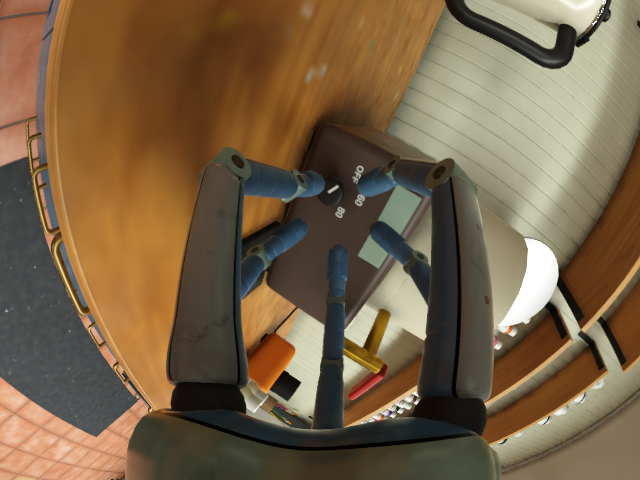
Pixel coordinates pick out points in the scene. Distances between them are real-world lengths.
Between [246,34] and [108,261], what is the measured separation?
13.9 cm

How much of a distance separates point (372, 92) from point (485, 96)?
1.024 ft

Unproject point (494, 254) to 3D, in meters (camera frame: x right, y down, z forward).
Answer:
(0.182, 0.015, 0.220)

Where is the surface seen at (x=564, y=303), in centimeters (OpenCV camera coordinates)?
(67.1, 17.4, 44.4)

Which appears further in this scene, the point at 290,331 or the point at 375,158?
the point at 290,331

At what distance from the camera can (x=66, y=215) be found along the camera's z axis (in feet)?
0.220

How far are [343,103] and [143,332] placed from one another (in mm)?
290

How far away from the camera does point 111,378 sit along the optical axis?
3.817ft

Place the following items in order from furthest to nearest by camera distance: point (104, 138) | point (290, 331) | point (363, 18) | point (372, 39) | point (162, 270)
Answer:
point (290, 331) → point (372, 39) → point (363, 18) → point (162, 270) → point (104, 138)

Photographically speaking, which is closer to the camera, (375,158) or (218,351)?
(218,351)

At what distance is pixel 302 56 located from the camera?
0.476ft

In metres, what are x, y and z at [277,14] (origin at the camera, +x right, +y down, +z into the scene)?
(-0.024, -0.128, 0.101)

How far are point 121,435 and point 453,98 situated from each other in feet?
11.419

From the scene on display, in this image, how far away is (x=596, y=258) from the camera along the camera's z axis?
1.021ft

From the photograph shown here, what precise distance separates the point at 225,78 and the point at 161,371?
26.5 centimetres

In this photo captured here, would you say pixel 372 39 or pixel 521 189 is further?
pixel 521 189

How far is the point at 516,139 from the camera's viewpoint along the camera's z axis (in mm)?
397

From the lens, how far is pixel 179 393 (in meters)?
0.034

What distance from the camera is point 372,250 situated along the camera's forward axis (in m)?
0.234

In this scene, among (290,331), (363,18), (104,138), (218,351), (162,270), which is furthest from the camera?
(290,331)

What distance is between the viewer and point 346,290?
0.872ft

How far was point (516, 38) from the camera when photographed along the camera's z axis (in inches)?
5.54

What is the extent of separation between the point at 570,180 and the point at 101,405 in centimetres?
274.9
